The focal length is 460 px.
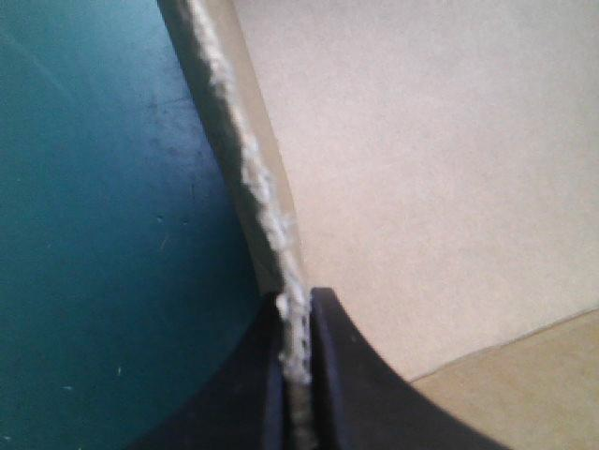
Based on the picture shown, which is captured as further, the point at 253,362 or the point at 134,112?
the point at 134,112

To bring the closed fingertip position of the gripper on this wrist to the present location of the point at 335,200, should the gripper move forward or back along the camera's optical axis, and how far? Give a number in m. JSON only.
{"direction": "forward", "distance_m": 0.063}

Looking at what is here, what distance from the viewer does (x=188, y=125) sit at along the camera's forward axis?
0.180 metres

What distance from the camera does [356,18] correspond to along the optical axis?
0.181 meters

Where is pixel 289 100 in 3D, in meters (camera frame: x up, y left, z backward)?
(0.039, 0.002, -0.177)

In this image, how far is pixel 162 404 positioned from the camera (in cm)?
18.7

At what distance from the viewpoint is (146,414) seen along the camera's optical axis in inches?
7.35

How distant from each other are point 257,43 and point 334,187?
0.062 metres

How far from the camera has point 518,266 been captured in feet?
0.654

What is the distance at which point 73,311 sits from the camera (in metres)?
0.180

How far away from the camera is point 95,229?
7.05 inches

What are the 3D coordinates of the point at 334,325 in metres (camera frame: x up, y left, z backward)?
(-0.025, -0.008, -0.095)

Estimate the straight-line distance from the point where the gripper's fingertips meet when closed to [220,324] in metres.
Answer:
0.076

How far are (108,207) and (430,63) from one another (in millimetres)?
138

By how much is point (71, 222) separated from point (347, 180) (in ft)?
0.353

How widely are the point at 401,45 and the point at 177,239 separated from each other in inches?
4.59

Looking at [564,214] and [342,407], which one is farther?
[564,214]

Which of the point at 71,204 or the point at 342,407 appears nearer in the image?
the point at 342,407

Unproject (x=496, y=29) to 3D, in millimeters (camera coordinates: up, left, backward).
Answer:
(70, -82, -190)

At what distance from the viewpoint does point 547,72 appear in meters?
0.195

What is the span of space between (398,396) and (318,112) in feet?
0.413

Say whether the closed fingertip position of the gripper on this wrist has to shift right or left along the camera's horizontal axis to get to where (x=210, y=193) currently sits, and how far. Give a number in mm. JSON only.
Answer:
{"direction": "left", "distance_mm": 35}

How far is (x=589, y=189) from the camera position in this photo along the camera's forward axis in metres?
0.202

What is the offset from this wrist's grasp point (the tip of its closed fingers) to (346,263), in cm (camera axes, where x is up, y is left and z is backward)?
(0.7, -1.9, -6.5)
